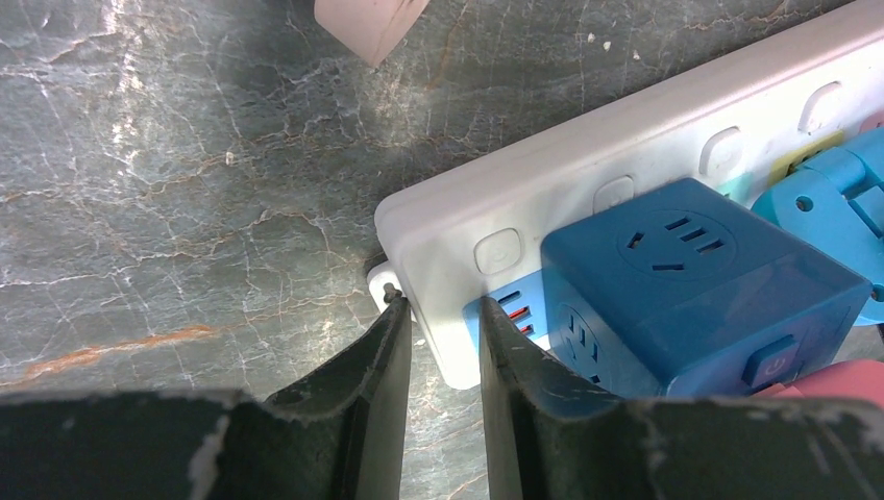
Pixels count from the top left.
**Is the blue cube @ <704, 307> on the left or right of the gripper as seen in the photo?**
right

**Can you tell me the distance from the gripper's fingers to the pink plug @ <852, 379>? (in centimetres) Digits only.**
10.8

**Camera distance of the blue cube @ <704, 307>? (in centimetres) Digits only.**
10.6

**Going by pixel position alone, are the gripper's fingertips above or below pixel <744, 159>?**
below

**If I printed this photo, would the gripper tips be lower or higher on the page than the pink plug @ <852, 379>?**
higher

